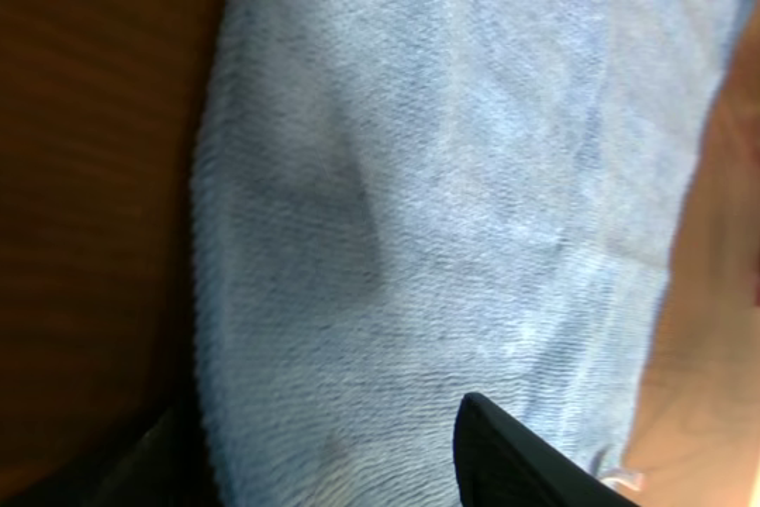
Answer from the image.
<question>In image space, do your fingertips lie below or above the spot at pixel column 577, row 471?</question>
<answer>above</answer>
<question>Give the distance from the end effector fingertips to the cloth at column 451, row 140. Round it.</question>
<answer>9 cm</answer>
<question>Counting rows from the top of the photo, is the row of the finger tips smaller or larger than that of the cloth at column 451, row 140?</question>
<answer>larger</answer>
